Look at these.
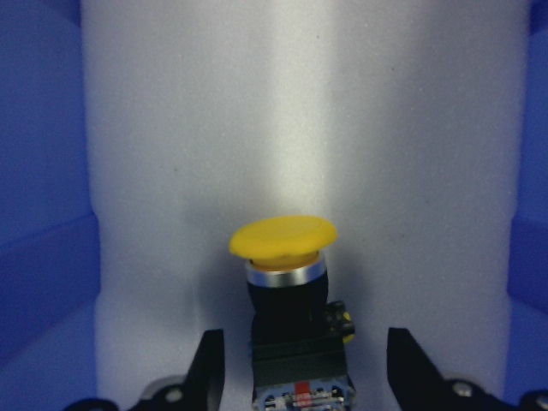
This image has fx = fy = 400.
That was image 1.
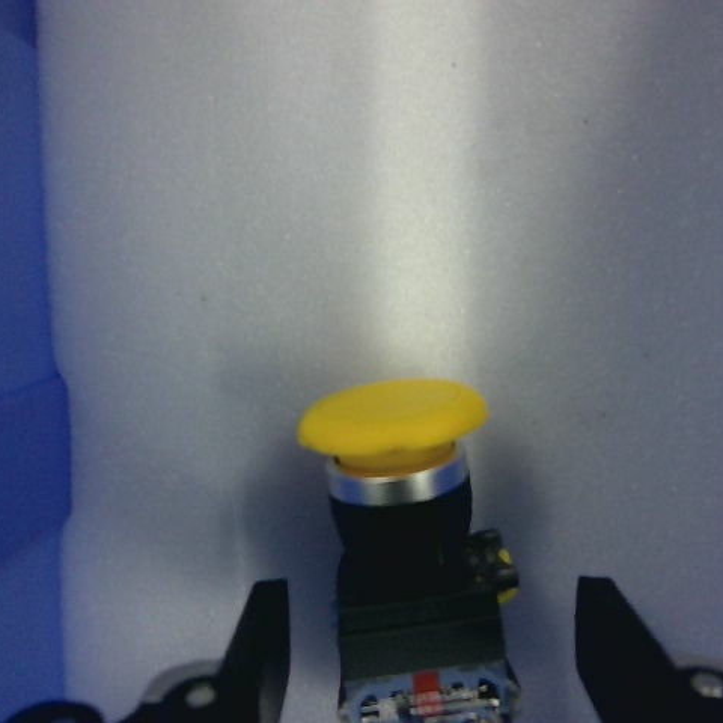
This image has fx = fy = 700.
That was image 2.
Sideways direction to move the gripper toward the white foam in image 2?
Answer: Right.
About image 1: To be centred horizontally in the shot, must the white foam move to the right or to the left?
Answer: Left.
